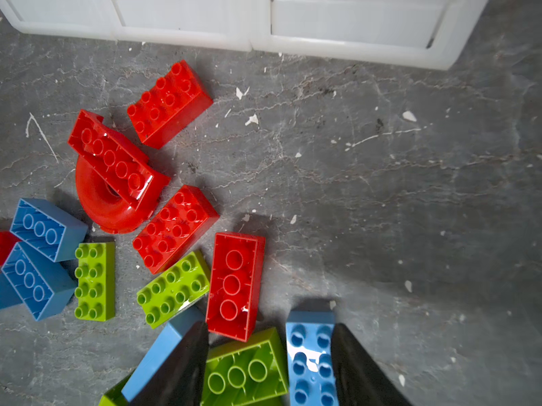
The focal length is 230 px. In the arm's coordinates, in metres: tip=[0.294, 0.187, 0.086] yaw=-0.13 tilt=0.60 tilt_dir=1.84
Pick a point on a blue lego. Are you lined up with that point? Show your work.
Blue lego: pixel (43, 226)
Spot straight below the gripper: (294, 285)
Error right in the picture: about -0.220 m
Error up in the picture: about 0.041 m
Picture right, in the arm's axes = (cos(yaw), sin(yaw)) = (cos(-0.13), sin(-0.13)) = (0.992, -0.130)
Picture up, in the arm's axes = (-sin(yaw), cos(yaw)) = (0.130, 0.992)
Move = error right * picture right + error up * picture up = -0.220 * (0.992, -0.130) + 0.041 * (0.130, 0.992) = (-0.213, 0.069) m
Goal = tip + move = (0.294, 0.187) + (-0.213, 0.069) = (0.081, 0.256) m
Length of the move = sqrt((-0.213)^2 + 0.069^2) = 0.224 m
Lined up (within 0.02 m)? 0.224 >= 0.02, so no
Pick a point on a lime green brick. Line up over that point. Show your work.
Lime green brick: pixel (179, 288)
Spot straight below the gripper: (294, 285)
Error right in the picture: about -0.091 m
Error up in the picture: about -0.005 m
Picture right, in the arm's axes = (cos(yaw), sin(yaw)) = (cos(-0.13), sin(-0.13)) = (0.992, -0.130)
Picture up, in the arm's axes = (-sin(yaw), cos(yaw)) = (0.130, 0.992)
Move = error right * picture right + error up * picture up = -0.091 * (0.992, -0.130) + (-0.005) * (0.130, 0.992) = (-0.091, 0.007) m
Goal = tip + move = (0.294, 0.187) + (-0.091, 0.007) = (0.203, 0.194) m
Length of the move = sqrt((-0.091)^2 + 0.007^2) = 0.091 m
Lined up to begin with (within 0.02 m)? 0.091 >= 0.02, so no
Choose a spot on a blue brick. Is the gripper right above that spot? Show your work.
Blue brick: pixel (176, 327)
Spot straight below the gripper: (294, 285)
Error right in the picture: about -0.078 m
Error up in the picture: about -0.025 m
Picture right, in the arm's axes = (cos(yaw), sin(yaw)) = (cos(-0.13), sin(-0.13)) = (0.992, -0.130)
Picture up, in the arm's axes = (-sin(yaw), cos(yaw)) = (0.130, 0.992)
Move = error right * picture right + error up * picture up = -0.078 * (0.992, -0.130) + (-0.025) * (0.130, 0.992) = (-0.081, -0.015) m
Goal = tip + move = (0.294, 0.187) + (-0.081, -0.015) = (0.213, 0.172) m
Length of the move = sqrt((-0.081)^2 + (-0.015)^2) = 0.082 m
Lined up (within 0.02 m)? 0.082 >= 0.02, so no
